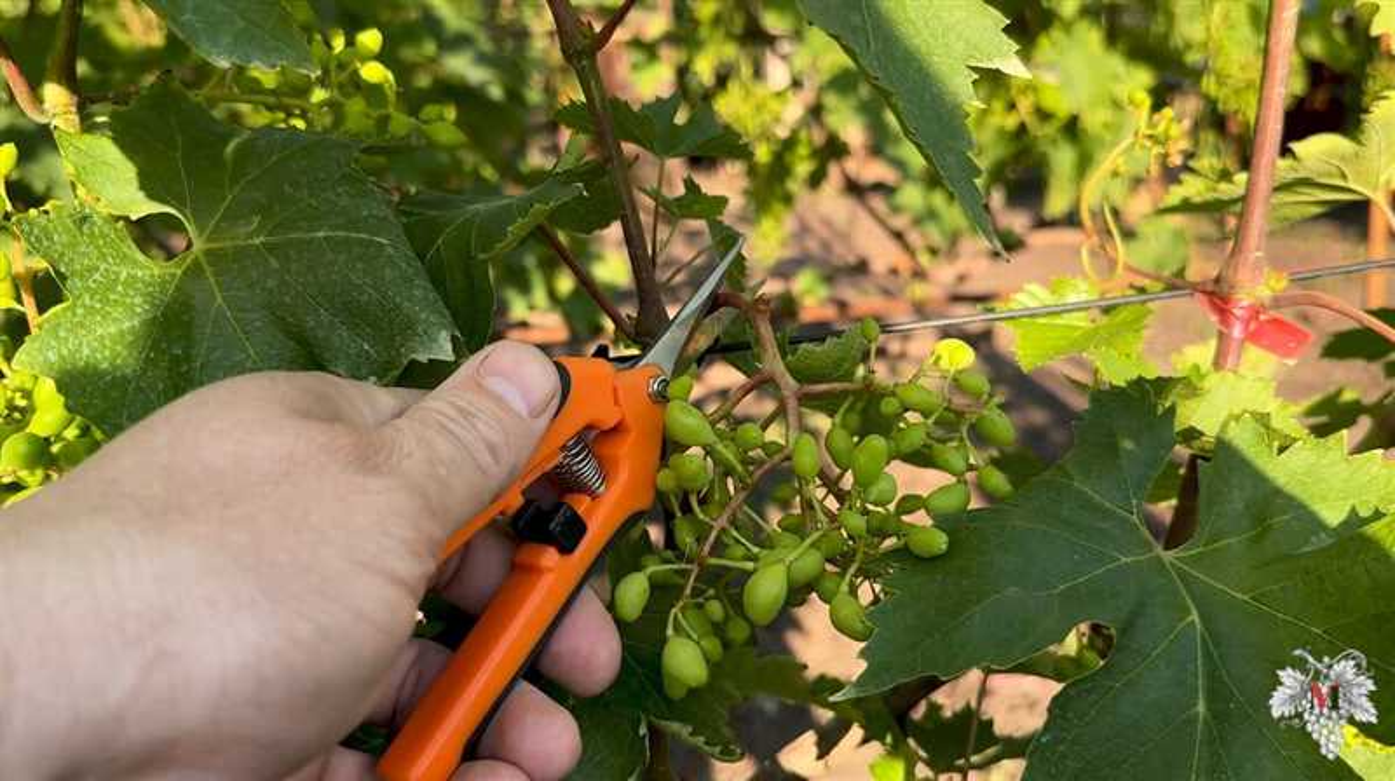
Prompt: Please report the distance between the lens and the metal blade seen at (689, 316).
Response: It's roughly 0.643 meters from the lens.

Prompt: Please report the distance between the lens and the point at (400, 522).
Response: It's roughly 0.549 meters from the lens.

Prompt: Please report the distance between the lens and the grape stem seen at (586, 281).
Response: It's roughly 0.687 meters from the lens.

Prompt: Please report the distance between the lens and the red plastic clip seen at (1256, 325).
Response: It's roughly 0.710 meters from the lens.

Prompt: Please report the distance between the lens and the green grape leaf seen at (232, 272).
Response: It's roughly 0.617 meters from the lens.

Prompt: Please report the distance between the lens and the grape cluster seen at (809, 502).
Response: It's roughly 0.582 meters from the lens.

